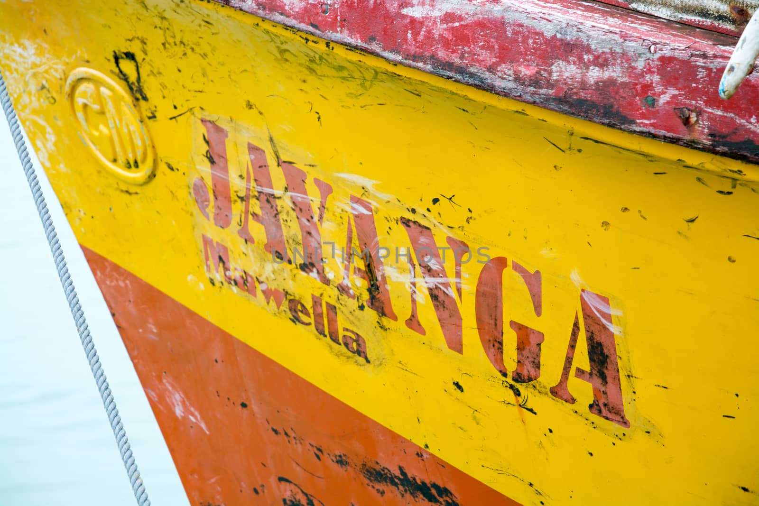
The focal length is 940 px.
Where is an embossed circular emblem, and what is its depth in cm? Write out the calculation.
Location: (112, 126)
Opposite edges: (75, 69), (145, 182)
Size in the image = sqrt((145 - 75)^2 + (182 - 69)^2) = 133 px
True size: about 17.0 cm
Distance from the camera = focal length * true size / size in the image = 940 * 17.0 / 133 = 120.2 cm
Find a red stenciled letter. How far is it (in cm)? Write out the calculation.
Location: (597, 361)
Opposite edges: (588, 291), (602, 417)
Size in the image = sqrt((602 - 588)^2 + (417 - 291)^2) = 127 px
True size: about 12.0 cm
Distance from the camera = focal length * true size / size in the image = 940 * 12.0 / 127 = 88.8 cm
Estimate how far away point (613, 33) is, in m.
0.791
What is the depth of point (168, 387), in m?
1.417
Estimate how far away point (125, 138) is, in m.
1.198
